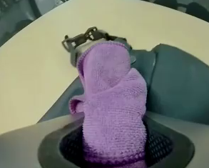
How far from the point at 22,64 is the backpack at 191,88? 44.7cm
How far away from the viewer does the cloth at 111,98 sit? 8.0cm
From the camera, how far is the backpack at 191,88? 10.3cm
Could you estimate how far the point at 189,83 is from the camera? 10.7cm
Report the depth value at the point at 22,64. 32.5cm
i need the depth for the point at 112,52 10.1cm
